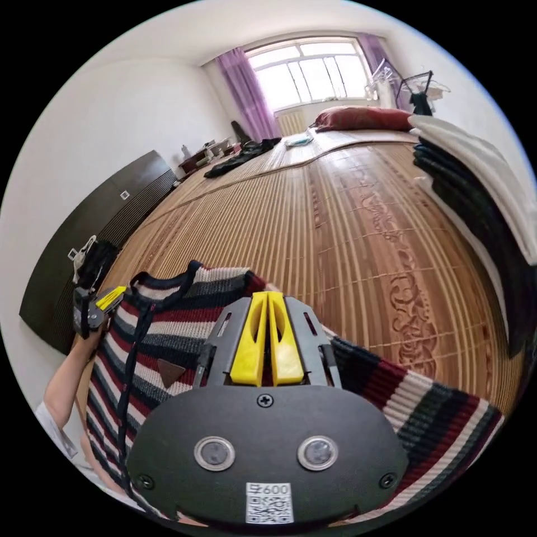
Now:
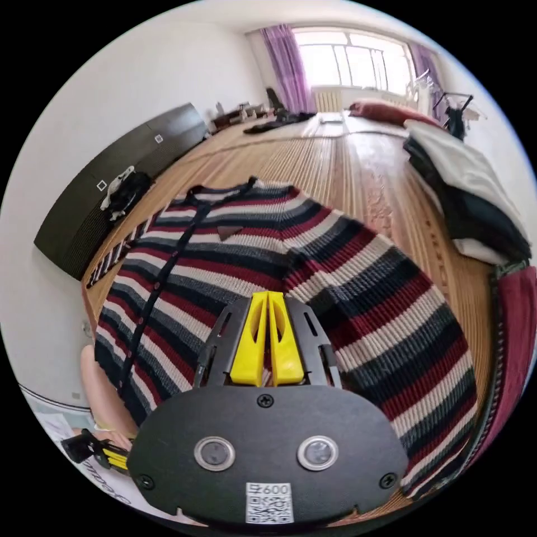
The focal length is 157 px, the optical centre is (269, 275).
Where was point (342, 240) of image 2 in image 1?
hidden
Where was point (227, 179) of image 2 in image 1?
[182, 251]
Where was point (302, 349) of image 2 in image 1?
on the gripper
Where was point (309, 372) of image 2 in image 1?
on the gripper
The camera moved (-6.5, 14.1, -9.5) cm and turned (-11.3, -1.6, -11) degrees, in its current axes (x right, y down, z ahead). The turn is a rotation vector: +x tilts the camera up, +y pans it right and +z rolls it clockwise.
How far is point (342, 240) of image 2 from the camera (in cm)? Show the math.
Match in image 1: hidden, so can't triangulate
Estimated depth ≈ 21.1 cm
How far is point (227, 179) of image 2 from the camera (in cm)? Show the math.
Match in image 1: (182, 251)
Lens distortion: too large to triangulate
Estimated depth ≈ 47.3 cm
